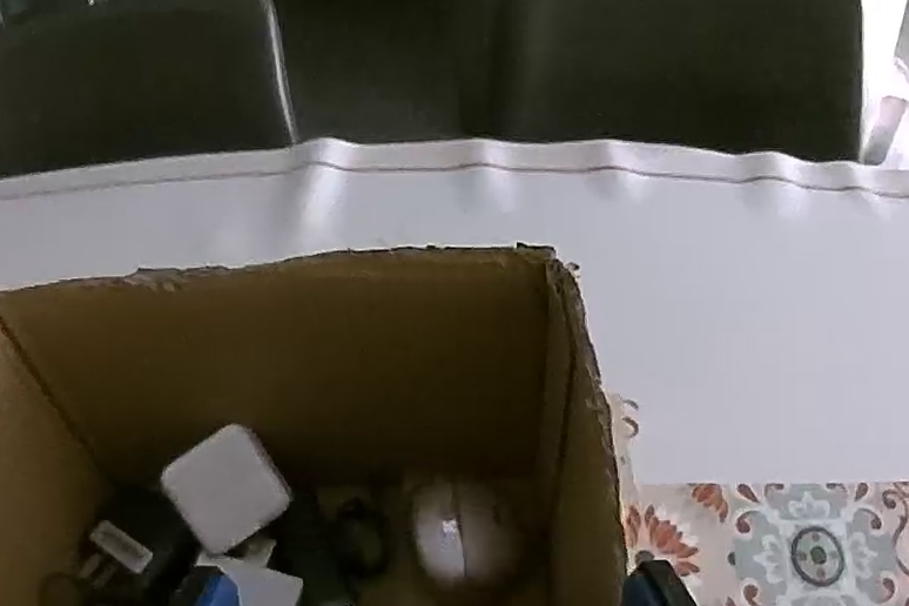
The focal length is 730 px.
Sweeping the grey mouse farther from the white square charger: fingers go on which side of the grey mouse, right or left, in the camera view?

Left.

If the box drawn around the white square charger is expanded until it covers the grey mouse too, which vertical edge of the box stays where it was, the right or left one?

Left.

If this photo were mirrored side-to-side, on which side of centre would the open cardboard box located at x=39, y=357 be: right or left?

Right.

